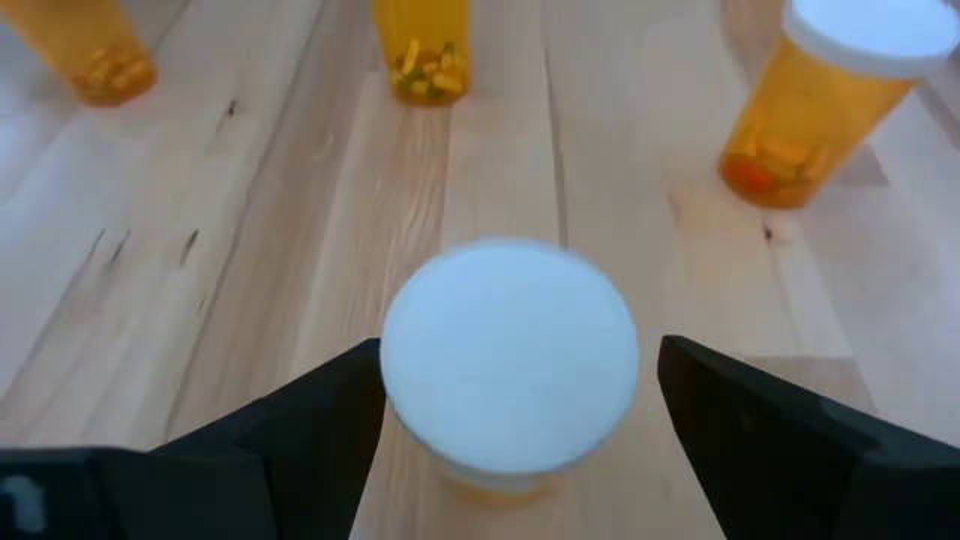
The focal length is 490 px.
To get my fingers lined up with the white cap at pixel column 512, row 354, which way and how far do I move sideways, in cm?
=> Left 0.5 centimetres.
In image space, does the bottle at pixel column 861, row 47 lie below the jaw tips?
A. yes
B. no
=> B
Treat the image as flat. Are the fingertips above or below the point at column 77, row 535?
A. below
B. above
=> B
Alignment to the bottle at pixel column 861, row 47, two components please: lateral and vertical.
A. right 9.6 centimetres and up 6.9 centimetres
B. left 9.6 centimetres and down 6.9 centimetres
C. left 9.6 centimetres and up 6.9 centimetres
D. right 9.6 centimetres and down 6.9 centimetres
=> A
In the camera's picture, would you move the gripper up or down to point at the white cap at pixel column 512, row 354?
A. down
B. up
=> B
